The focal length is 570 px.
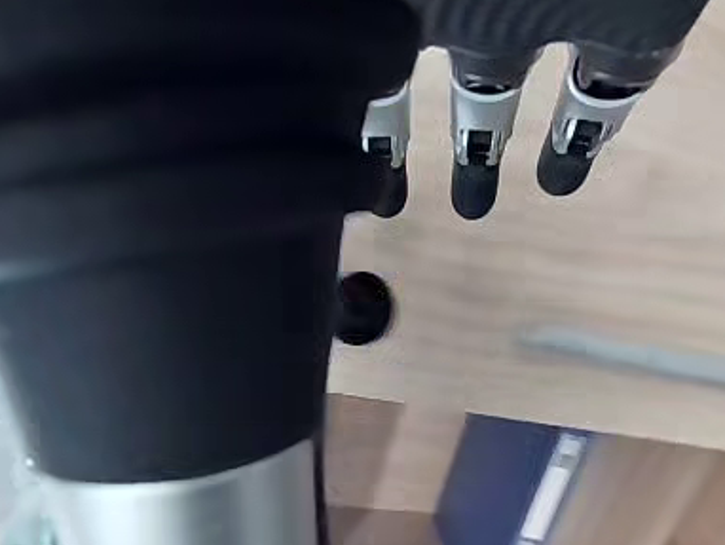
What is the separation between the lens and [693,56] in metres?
0.306

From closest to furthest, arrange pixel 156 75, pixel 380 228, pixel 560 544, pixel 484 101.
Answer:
1. pixel 156 75
2. pixel 484 101
3. pixel 380 228
4. pixel 560 544

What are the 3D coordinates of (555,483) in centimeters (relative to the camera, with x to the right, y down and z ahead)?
(19.3, 21.0, 54.2)

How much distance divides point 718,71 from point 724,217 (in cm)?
8.0

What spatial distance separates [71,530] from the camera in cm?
5.5

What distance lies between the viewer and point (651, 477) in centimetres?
44.3

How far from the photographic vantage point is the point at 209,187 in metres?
0.047

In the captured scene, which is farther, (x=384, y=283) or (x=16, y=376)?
(x=384, y=283)

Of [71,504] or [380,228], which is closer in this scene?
[71,504]

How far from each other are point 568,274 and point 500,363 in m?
0.065

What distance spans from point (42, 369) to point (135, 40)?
2.8cm

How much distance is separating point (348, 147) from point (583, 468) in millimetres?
561

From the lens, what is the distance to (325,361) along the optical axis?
0.063 meters

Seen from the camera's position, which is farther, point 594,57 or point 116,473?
point 594,57

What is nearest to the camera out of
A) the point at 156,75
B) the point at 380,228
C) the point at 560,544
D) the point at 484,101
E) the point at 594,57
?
the point at 156,75

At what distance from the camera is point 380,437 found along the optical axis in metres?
0.736

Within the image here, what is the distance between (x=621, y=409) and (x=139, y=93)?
372 mm

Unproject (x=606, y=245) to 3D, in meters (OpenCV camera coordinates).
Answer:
(0.140, -0.015, 0.328)

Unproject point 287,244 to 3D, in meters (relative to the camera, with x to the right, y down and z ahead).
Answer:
(-0.007, -0.002, 0.052)

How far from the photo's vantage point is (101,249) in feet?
0.151

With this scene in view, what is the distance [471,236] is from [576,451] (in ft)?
1.065

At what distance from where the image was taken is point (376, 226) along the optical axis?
12.14 inches

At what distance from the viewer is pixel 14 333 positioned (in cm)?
5.0
